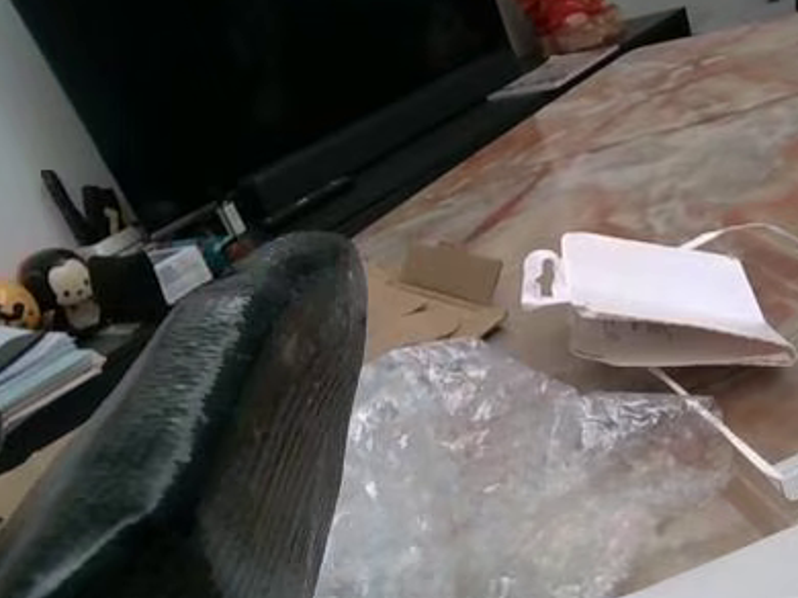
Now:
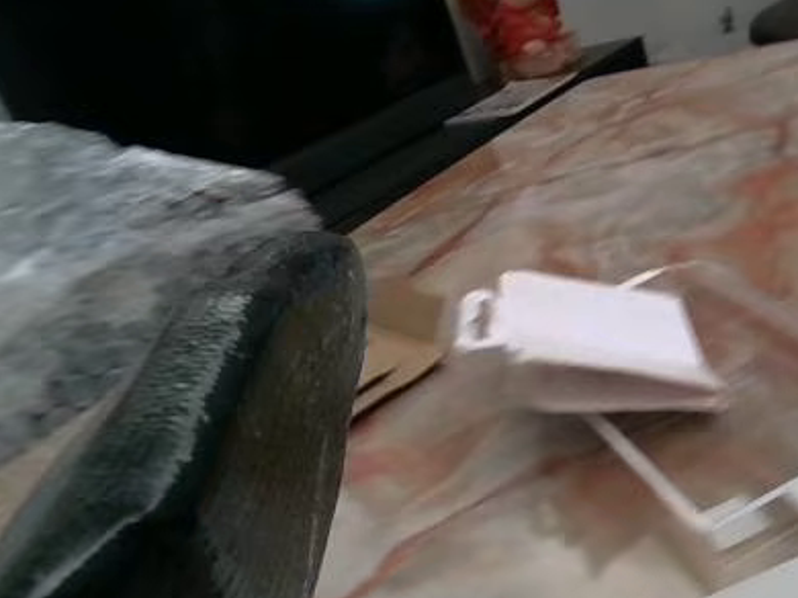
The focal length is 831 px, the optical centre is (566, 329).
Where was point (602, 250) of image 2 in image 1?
[657, 215]
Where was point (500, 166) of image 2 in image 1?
[548, 137]
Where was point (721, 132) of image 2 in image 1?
[774, 96]
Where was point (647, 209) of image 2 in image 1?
[701, 174]
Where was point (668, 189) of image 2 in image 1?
[722, 154]
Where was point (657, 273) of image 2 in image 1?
[716, 235]
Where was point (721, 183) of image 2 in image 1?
[776, 146]
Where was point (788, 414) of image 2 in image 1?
out of view
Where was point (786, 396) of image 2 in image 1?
out of view
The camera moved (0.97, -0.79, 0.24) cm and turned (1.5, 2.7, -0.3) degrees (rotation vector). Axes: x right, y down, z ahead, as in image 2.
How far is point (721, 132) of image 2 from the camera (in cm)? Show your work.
In image 1: (774, 96)
Lens distortion: small
Corrected for the turn = (774, 96) rotated by (-1.5, -2.7, 0.3) degrees = (733, 123)
Shift in x = 733 - 721 = 12 px
Pixels from centre = 733 - 566 = 167 px
Depth = (focal length · move right - pixels from centre · move ahead) / shift = (831 · 0.97 - 167 · 0.24) / 12 = (806.07 - 40.08) / 12 = 765.99 / 12 = 63.8 cm
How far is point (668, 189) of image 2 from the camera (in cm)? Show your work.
In image 1: (722, 154)
Lens distortion: small
Corrected for the turn = (722, 154) rotated by (-1.5, -2.7, 0.3) degrees = (682, 179)
Shift in x = 682 - 668 = 14 px
Pixels from centre = 682 - 566 = 116 px
Depth = (focal length · move right - pixels from centre · move ahead) / shift = (831 · 0.97 - 116 · 0.24) / 14 = (806.07 - 27.84) / 14 = 778.23 / 14 = 55.6 cm
